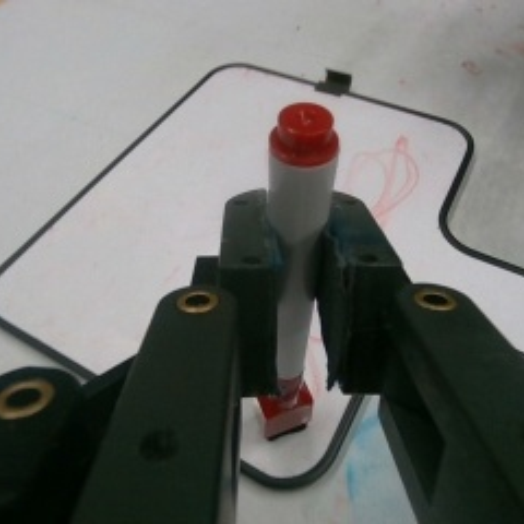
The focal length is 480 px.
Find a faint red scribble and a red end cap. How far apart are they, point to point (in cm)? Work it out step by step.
Faint red scribble: at (389, 164), depth ~ 23.7 cm
Red end cap: at (302, 136), depth ~ 8.3 cm
Difference across the image ~ 6.1 cm
Depth difference = 23.7 - 8.3 = 15.4 cm
Distance = sqrt(difference across the image**2 + depth difference**2) = sqrt(6.1**2 + 15.4**2) = 16.6 cm
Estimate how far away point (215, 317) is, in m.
0.074
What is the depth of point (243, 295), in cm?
8.4
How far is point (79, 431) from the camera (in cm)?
6.1
